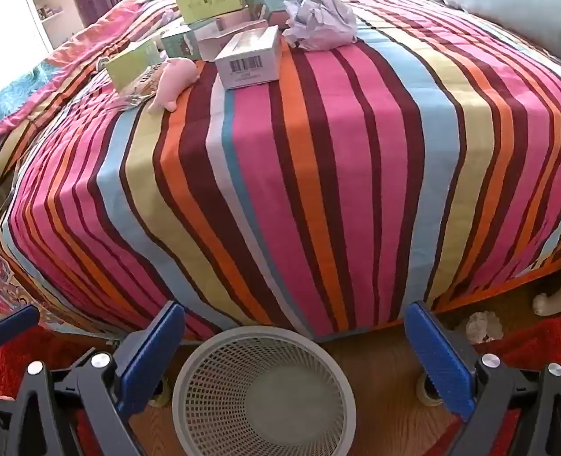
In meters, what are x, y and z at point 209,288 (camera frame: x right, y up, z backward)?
(-0.077, -0.065, -0.281)

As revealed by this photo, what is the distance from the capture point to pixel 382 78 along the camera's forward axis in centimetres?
17.9

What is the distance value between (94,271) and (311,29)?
1.152 feet

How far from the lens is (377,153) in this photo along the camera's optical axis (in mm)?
175

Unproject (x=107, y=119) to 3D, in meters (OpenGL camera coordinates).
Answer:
(-0.204, 0.125, -0.250)

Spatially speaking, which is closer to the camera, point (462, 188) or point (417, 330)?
point (417, 330)

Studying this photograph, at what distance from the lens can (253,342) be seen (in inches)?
14.50

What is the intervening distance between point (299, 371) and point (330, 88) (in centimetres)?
48.9

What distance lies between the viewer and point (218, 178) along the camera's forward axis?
0.191 meters

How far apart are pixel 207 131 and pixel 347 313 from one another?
10.89 inches

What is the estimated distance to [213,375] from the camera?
377 millimetres

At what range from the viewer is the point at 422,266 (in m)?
0.260

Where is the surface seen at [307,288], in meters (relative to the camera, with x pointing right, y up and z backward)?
(0.028, -0.065, -0.281)

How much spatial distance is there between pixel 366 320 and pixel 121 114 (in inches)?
16.21

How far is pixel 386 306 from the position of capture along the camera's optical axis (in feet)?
1.072

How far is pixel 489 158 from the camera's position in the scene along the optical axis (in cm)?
16.7

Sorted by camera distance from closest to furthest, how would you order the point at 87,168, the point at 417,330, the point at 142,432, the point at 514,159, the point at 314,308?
1. the point at 417,330
2. the point at 514,159
3. the point at 87,168
4. the point at 314,308
5. the point at 142,432

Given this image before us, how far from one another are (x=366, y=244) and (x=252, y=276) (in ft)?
0.372

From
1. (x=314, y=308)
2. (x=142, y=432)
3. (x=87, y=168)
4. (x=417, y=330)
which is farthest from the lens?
(x=142, y=432)

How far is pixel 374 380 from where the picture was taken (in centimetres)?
44.9

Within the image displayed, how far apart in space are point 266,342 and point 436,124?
0.343 metres

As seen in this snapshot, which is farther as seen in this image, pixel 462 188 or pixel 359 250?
pixel 359 250
